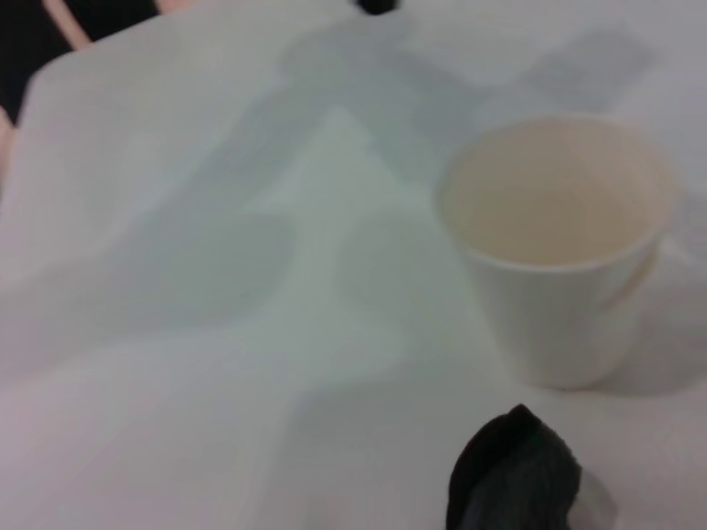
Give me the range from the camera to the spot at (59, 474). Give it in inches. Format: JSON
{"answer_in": 11.5}
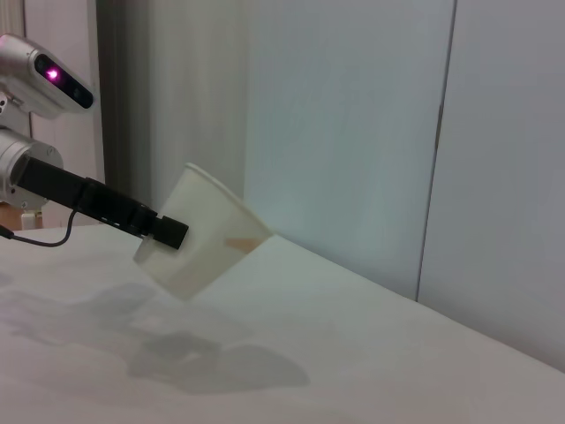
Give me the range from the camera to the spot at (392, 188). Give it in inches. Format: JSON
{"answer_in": 24.0}
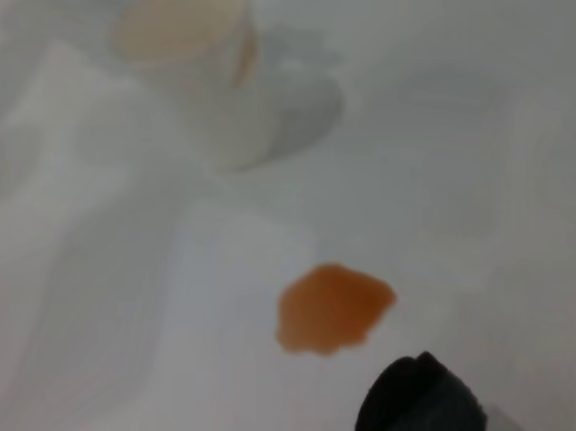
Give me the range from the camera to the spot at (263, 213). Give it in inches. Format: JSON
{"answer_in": 13.0}
